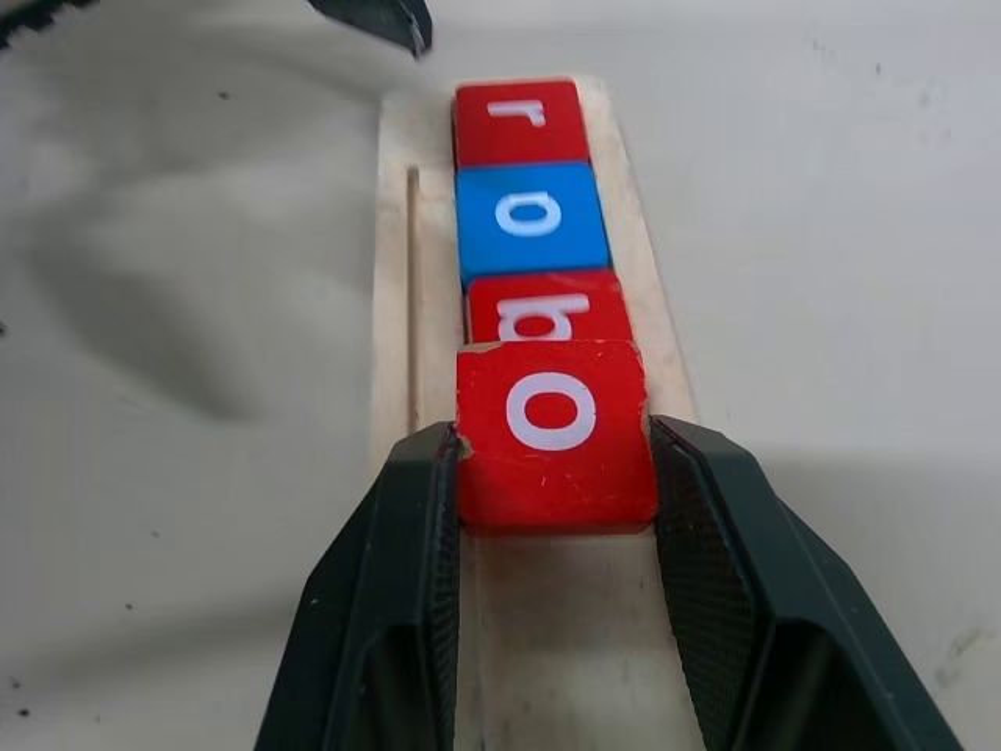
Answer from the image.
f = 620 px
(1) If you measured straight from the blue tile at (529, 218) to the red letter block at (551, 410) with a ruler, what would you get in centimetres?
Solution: Around 5.8 cm
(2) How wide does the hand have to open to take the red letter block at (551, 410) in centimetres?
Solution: Around 2.8 cm
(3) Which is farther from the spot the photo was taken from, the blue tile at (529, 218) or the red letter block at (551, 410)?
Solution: The blue tile
